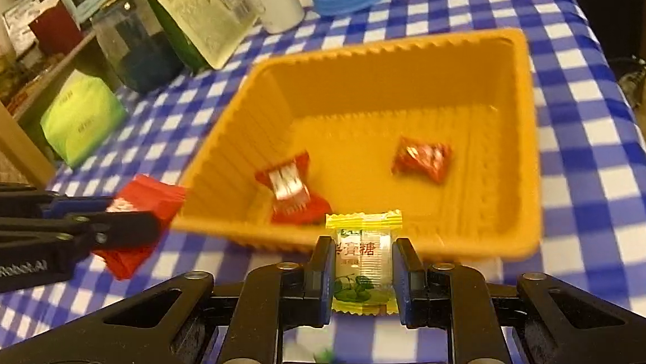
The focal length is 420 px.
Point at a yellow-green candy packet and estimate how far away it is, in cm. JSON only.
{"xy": [364, 258], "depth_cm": 13.2}
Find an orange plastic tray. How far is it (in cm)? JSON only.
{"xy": [526, 108], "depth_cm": 26.8}
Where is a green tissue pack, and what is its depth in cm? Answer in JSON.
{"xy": [79, 118], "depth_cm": 53.5}
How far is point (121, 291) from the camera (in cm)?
34.2
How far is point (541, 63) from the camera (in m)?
0.397
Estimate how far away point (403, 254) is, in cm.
11.7
